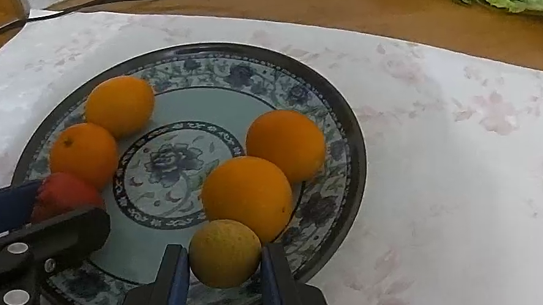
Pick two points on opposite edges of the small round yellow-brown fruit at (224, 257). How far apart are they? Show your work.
Real size ≈ 2.2 cm
Opposite edges: (224, 219), (224, 288)
Size in the image = 288 − 219 = 69 px
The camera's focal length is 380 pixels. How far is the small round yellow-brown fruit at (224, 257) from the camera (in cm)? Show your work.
Distance from the camera = focal length × real size ÷ size in the image = 380 × 2.2 ÷ 69 = 12.1 cm
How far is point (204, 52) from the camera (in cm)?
23.1
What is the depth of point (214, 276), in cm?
11.5
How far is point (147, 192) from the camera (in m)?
0.179
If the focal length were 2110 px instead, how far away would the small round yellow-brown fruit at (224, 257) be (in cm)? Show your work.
Distance from the camera = focal length × real size ÷ size in the image = 2110 × 2.2 ÷ 69 = 67.3 cm
